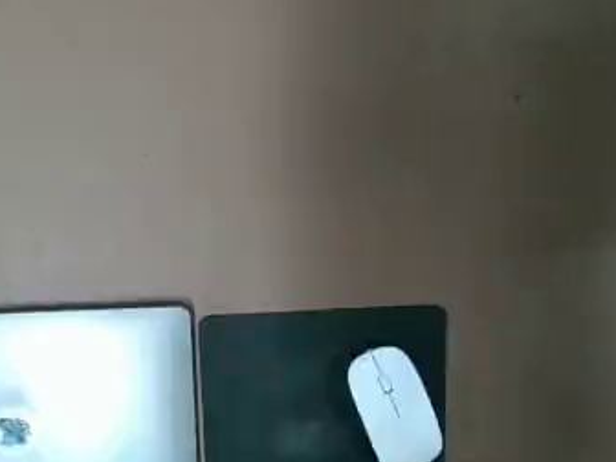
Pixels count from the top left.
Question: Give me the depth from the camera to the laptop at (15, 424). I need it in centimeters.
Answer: Depth: 56.6 centimeters.

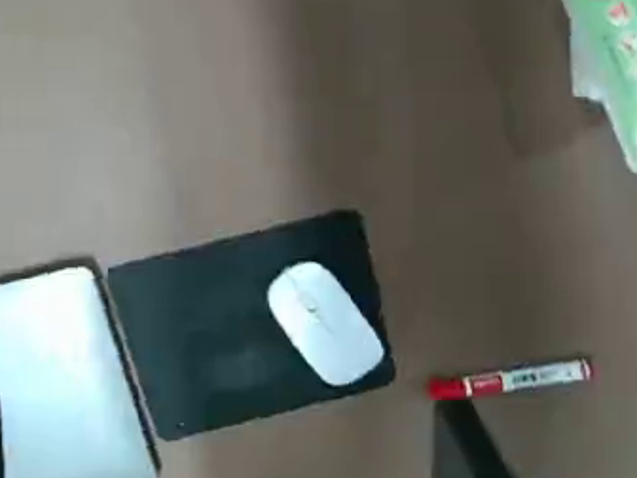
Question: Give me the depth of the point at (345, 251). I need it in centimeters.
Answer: Depth: 59.7 centimeters.

